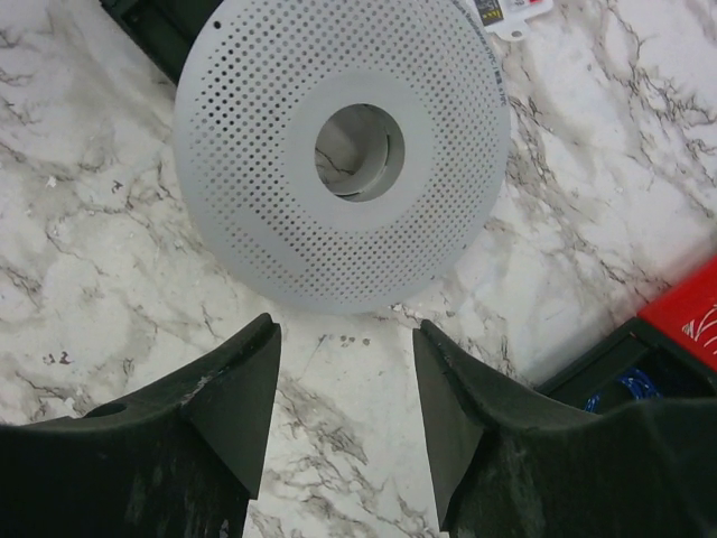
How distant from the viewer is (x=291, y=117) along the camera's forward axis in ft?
0.774

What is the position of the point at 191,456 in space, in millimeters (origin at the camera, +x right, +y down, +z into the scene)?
(-29, 32, 75)

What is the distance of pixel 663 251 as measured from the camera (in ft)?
1.257

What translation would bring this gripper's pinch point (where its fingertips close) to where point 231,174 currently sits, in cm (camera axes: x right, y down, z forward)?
(-6.4, -7.2, 8.7)

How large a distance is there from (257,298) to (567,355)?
0.876 ft

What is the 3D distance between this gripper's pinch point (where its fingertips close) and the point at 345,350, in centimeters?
21.1

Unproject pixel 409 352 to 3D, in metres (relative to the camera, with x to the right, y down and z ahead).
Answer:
(0.039, 0.066, 0.362)

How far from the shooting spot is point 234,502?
3.87 inches

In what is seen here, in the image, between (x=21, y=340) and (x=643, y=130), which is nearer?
(x=21, y=340)

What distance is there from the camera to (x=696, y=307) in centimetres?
34.1

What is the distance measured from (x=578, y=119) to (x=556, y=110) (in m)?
0.021

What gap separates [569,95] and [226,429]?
1.265 ft

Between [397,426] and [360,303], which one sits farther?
[397,426]

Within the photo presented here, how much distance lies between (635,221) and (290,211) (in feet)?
1.005

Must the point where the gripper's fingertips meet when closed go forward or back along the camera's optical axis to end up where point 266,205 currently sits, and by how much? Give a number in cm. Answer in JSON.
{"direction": "forward", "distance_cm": 9.8}

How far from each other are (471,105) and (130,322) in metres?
0.290

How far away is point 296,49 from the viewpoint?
0.227 metres

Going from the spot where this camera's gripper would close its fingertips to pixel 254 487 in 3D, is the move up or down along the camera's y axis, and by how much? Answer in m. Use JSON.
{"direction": "down", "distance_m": 0.038}

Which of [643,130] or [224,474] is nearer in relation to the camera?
[224,474]

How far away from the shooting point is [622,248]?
37.8cm

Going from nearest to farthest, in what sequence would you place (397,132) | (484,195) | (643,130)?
(397,132) → (484,195) → (643,130)

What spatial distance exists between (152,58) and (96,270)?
171 mm

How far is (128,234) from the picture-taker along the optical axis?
0.332 metres

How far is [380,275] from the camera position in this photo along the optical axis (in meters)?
0.284

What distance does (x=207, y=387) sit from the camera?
87 mm

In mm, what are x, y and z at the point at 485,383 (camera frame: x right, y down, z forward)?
(25, 22, 88)

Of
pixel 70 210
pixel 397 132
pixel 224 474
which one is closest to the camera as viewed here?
pixel 224 474
